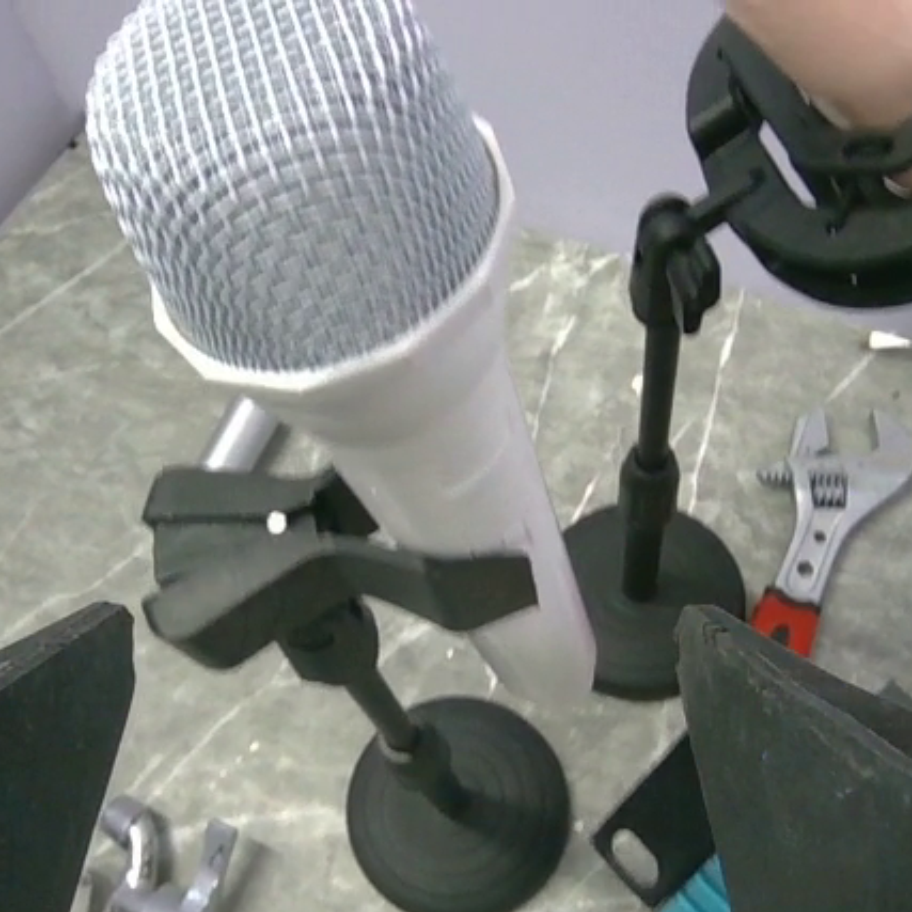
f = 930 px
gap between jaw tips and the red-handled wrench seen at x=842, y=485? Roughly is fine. That's about 16 inches.
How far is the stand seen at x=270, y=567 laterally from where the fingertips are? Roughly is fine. It's 1 inch left.
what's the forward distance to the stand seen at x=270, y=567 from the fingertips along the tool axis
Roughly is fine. 1 inch from the fingertips.
